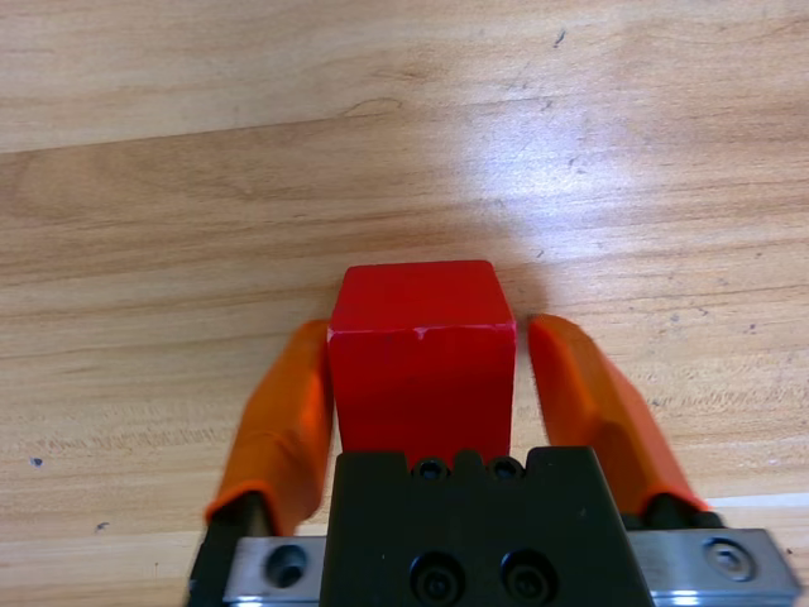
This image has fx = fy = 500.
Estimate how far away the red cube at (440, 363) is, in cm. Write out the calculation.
Physical size ~ 3.9 cm
Edge pixels: (330, 369), (514, 360)
Apparent size = sqrt((514 - 330)**2 + (369 - 360)**2) = 184 px
Distance = focal length * physical size / apparent size = 500 * 3.9 / 184 = 10.6 cm
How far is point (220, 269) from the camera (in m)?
0.141
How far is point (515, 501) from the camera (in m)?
0.072
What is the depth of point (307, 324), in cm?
14.2
